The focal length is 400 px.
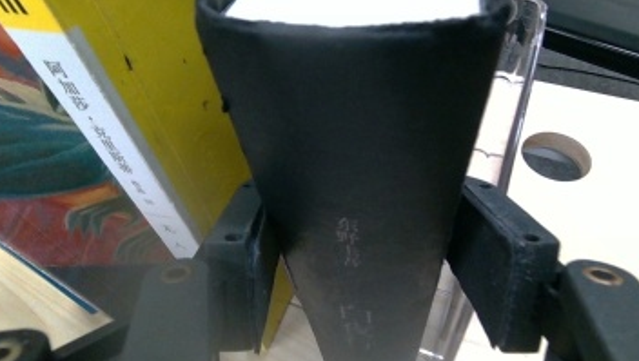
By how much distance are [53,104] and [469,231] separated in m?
0.133

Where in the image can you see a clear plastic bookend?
[511,100]

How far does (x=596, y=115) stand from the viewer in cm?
32.0

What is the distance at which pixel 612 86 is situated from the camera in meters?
1.145

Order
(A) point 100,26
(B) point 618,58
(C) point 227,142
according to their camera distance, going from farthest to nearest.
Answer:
(B) point 618,58, (C) point 227,142, (A) point 100,26

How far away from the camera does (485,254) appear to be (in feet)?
0.263

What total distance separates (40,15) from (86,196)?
0.296 ft

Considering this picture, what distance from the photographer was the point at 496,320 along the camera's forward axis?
0.076 m

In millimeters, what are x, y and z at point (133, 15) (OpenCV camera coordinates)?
(-41, -37, 88)

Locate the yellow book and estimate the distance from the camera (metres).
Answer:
[127,82], 0.091 metres

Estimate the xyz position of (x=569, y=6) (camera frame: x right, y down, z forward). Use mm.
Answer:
(536, -374, 829)

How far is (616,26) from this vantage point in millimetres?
777

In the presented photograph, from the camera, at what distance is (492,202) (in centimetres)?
8.5

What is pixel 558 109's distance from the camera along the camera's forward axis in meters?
0.327

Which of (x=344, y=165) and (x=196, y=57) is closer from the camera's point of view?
(x=344, y=165)

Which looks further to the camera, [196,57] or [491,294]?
[196,57]

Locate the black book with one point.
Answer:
(362, 189)

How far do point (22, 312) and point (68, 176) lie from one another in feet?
0.592

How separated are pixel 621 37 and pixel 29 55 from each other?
3.254 feet

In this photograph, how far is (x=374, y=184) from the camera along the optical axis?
0.061 meters
